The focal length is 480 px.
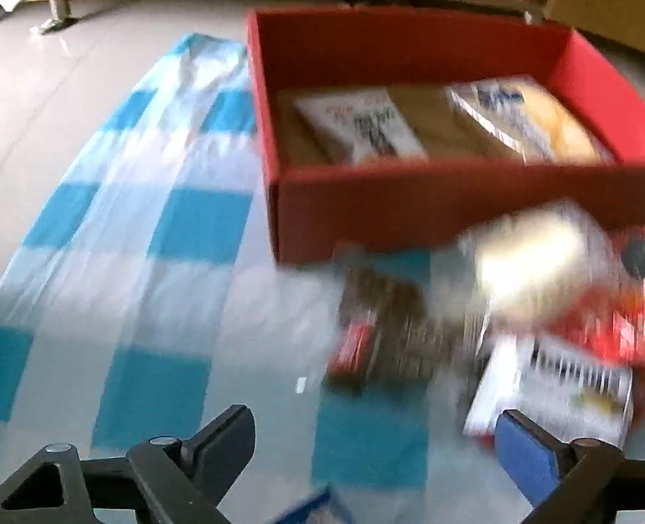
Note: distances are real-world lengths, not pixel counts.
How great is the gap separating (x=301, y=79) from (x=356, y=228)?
0.574 ft

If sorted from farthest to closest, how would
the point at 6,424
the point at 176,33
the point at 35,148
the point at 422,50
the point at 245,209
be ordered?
the point at 176,33 > the point at 35,148 > the point at 422,50 > the point at 245,209 > the point at 6,424

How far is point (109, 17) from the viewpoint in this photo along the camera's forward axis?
99.4 cm

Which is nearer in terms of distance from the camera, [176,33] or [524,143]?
[524,143]

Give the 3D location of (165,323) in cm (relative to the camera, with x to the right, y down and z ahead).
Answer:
(-8.5, 3.2, 25.1)

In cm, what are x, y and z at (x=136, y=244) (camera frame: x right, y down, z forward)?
(-11.3, -1.2, 27.9)

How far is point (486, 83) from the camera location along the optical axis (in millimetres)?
358

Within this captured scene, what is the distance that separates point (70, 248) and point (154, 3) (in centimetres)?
100.7

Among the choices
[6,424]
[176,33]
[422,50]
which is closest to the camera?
[6,424]

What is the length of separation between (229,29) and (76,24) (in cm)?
43.4

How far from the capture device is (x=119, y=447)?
0.697ft

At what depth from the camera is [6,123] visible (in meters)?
0.79

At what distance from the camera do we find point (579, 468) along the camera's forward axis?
7.9 cm

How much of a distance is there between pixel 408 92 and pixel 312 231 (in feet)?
0.64

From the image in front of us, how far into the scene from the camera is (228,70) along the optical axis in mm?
390

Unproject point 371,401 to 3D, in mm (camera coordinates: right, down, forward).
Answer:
(23, 68, 231)

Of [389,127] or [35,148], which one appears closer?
[389,127]

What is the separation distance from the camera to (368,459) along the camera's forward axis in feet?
0.70

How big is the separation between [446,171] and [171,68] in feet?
0.94

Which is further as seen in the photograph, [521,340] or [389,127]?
[389,127]

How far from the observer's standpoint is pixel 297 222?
0.780 ft

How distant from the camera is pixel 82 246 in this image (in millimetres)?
279

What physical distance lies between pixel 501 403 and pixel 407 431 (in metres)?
0.05
